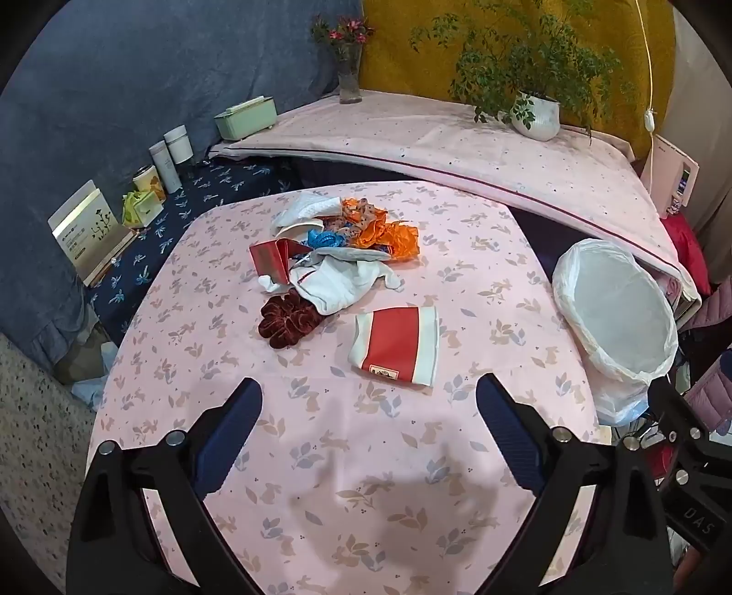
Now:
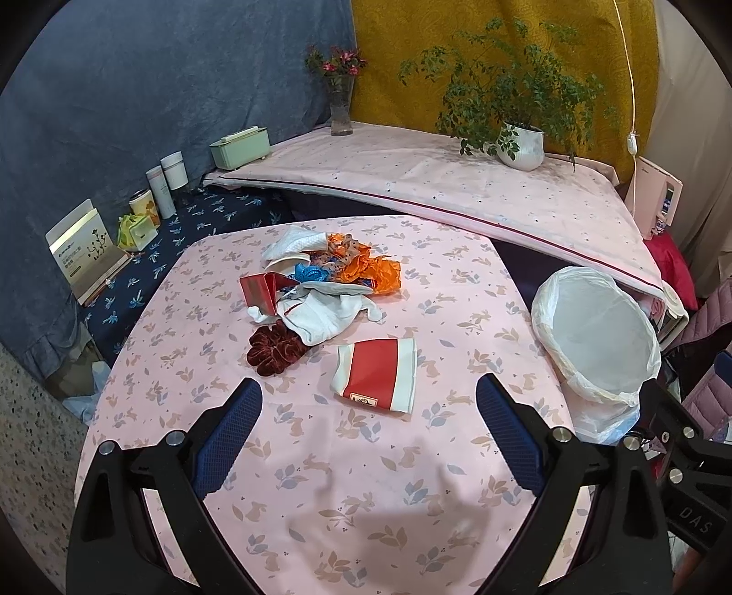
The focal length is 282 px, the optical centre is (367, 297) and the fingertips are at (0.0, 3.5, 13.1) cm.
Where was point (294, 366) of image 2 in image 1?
[308, 337]
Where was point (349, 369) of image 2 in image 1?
[368, 340]
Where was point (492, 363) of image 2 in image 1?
[515, 334]
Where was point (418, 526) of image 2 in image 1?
[439, 506]
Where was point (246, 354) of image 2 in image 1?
[258, 325]
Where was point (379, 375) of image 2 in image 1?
[399, 346]
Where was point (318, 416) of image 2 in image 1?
[335, 390]
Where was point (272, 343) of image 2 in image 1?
[285, 313]
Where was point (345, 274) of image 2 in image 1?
[361, 240]
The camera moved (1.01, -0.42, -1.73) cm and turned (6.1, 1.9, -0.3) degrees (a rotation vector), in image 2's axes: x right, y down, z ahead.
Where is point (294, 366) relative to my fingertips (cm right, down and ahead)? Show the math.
Same point in image 1: (308, 337)
Lens distortion: small
With the camera's turn undone = (308, 337) rotated by (-6.1, -1.9, 0.3) degrees = (296, 368)
Disparity in x = 296 - 294 = 2 px, too small to triangulate
Depth by eye ≈ 32.9 cm
Right of the camera ≈ -8.8 cm
Down from the camera ≈ 8.4 cm
Offset = (right, down, depth) - fingertips = (-8.8, 8.4, 32.9) - (0.0, 3.5, 13.1) = (-8.8, 4.9, 19.8) cm
Is that point where the fingertips would close? no
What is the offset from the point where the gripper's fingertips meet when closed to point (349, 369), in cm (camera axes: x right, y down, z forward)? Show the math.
Same point in image 1: (368, 340)
Lens distortion: small
With the camera's turn undone = (368, 340) rotated by (-6.1, -1.9, 0.3) degrees = (358, 371)
Disparity in x = 358 - 349 = 9 px, too small to triangulate
Depth by eye ≈ 28.1 cm
Right of the camera ≈ -1.8 cm
Down from the camera ≈ 7.4 cm
Offset = (right, down, depth) - fingertips = (-1.8, 7.4, 28.1) - (0.0, 3.5, 13.1) = (-1.8, 3.9, 15.0) cm
Is that point where the fingertips would close? no
